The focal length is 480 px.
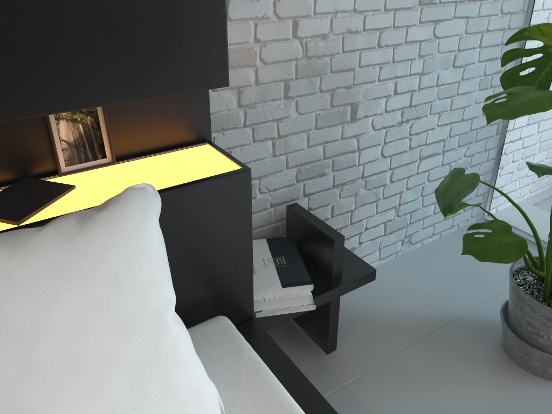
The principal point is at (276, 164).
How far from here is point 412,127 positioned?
1838 mm

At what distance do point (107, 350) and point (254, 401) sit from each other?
13.1 inches

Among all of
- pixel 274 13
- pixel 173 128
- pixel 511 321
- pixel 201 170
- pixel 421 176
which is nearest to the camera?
pixel 201 170

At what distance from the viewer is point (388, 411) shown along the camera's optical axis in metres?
1.39

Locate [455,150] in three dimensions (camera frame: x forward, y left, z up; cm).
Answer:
(206, -78, 6)

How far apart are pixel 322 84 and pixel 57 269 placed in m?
1.01

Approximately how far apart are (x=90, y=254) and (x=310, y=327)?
1054 millimetres

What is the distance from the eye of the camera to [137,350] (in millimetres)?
751

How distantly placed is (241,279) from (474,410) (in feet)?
2.70

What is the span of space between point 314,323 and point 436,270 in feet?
2.24

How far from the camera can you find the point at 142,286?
2.59 feet

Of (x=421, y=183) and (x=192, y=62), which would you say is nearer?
(x=192, y=62)

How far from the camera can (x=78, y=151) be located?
3.48 ft

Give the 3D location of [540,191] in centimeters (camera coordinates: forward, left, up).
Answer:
(213, -118, -12)

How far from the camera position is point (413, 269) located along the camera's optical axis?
2012 mm

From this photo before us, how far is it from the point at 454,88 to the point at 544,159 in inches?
22.6

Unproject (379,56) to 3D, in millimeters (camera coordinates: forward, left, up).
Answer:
(1610, -351, 364)

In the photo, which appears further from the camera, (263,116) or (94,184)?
(263,116)

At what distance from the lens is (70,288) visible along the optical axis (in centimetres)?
73

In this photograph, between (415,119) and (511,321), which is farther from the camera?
(415,119)

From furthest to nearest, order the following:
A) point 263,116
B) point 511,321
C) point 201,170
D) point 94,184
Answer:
point 511,321 > point 263,116 > point 201,170 > point 94,184

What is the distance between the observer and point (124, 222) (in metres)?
0.81

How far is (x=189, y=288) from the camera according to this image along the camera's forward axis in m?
1.11
